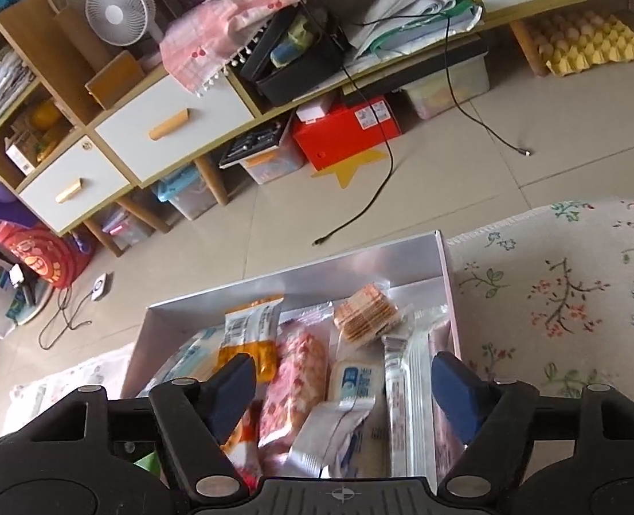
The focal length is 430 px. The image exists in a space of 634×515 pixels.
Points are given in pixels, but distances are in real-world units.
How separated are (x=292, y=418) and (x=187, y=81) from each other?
81.0 centimetres

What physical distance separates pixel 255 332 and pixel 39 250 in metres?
1.37

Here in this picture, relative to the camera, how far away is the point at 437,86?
2.902 ft

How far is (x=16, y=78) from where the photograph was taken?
2.576ft

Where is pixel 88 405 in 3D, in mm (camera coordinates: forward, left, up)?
(78, 49, -31)

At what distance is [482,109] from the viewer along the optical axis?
0.88 metres

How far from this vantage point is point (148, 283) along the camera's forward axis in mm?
1120

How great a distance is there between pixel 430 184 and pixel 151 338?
646mm

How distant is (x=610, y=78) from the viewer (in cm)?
74.8

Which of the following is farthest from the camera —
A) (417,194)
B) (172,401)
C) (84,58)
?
(84,58)

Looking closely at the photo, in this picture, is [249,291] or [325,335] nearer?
[325,335]

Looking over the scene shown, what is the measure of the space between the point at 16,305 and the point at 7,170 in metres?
0.74

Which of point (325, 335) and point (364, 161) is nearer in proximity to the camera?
point (325, 335)

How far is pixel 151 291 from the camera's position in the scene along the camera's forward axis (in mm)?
1088

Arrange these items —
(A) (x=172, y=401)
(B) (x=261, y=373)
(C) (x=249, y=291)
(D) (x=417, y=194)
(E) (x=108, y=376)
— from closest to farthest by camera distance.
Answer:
1. (A) (x=172, y=401)
2. (B) (x=261, y=373)
3. (C) (x=249, y=291)
4. (E) (x=108, y=376)
5. (D) (x=417, y=194)

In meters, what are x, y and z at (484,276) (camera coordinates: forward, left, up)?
(0.270, -0.111, -0.013)

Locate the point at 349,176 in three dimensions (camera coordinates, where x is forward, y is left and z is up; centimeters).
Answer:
(96.3, -7.4, 18.4)

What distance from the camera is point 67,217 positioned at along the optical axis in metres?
1.13

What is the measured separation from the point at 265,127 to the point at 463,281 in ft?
2.65

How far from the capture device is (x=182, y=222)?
1.22 metres

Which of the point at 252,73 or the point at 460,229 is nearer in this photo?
the point at 460,229

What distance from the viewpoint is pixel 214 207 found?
1.17 m

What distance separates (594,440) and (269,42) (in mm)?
864
